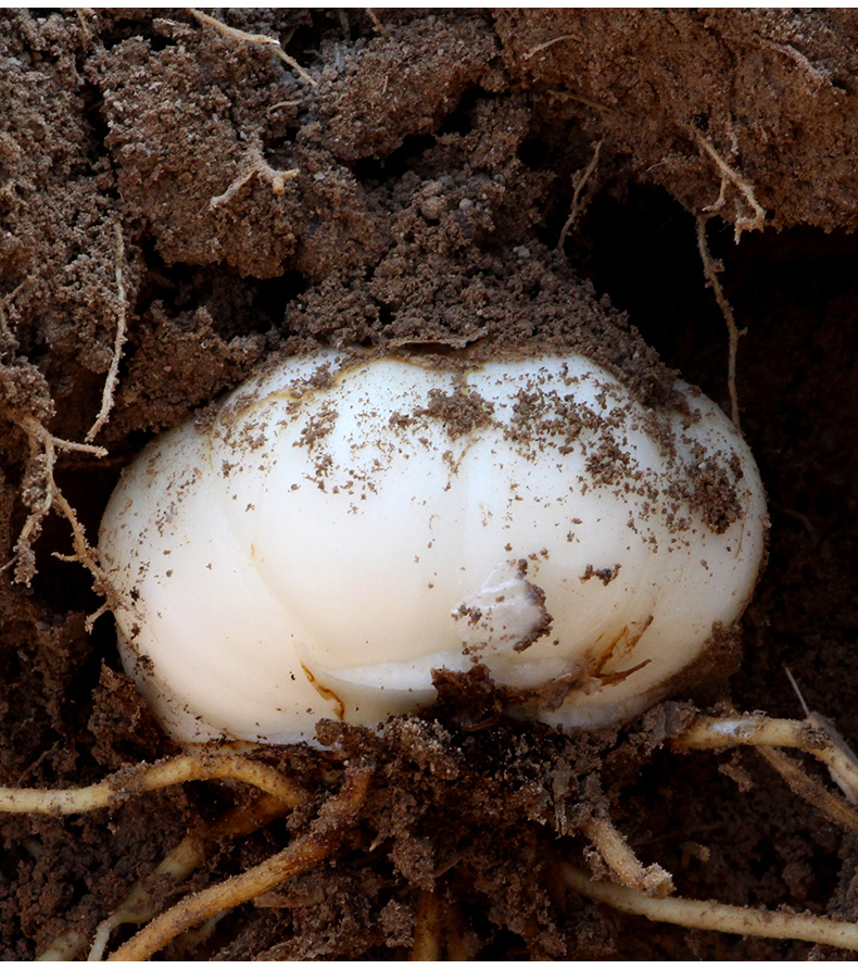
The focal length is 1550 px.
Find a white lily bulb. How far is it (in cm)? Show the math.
Location: (426, 546)
Edges: (111, 574), (762, 514)
Apparent size = √((762 − 111)² + (574 − 514)²) = 654 px
Real size ≈ 7.3 cm
Depth = focal length × real size / apparent size = 1550 × 7.3 / 654 = 17.3 cm
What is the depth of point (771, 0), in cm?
16.9
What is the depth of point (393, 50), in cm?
18.0
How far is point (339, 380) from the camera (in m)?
0.174
